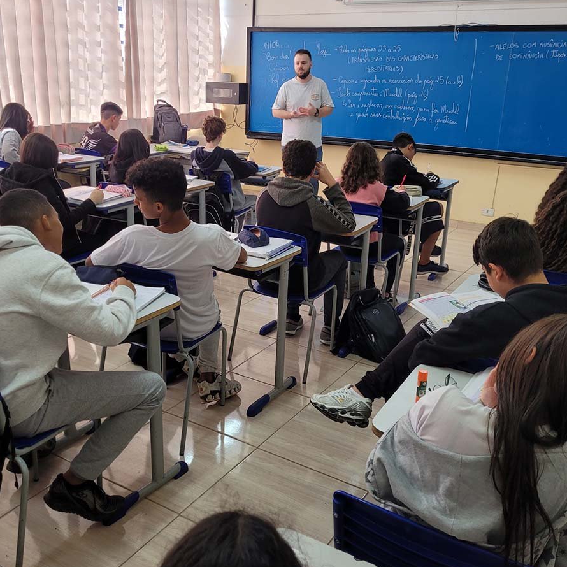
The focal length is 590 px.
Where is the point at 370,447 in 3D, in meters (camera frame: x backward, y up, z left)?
(-2.68, -0.75, -0.40)

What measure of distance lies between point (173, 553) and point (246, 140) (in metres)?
7.81

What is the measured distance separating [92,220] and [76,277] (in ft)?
8.30

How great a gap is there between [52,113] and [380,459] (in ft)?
19.3

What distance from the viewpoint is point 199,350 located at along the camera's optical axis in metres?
2.97

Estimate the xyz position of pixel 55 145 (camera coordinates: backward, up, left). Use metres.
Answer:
(-3.63, 0.86, 1.42)

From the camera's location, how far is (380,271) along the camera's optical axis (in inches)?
196

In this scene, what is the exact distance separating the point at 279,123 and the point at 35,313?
6302mm

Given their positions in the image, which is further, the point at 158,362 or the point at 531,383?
the point at 158,362

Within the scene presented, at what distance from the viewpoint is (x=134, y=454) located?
8.44 feet

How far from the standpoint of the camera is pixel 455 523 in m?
1.19

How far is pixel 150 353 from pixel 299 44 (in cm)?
600

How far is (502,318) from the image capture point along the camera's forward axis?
69.4 inches

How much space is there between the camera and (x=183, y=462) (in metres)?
2.47

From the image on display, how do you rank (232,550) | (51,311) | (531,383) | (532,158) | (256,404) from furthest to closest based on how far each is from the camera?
1. (532,158)
2. (256,404)
3. (51,311)
4. (531,383)
5. (232,550)

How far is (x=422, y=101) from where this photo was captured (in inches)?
262

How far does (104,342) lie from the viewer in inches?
71.9

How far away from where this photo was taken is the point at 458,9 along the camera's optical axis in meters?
6.22

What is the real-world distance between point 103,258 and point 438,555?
1858 millimetres

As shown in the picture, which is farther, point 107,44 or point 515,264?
point 107,44

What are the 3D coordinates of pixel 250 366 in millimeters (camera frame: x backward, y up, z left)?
(-3377, -477, 192)

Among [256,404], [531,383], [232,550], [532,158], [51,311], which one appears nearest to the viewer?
[232,550]

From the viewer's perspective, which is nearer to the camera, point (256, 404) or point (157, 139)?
point (256, 404)
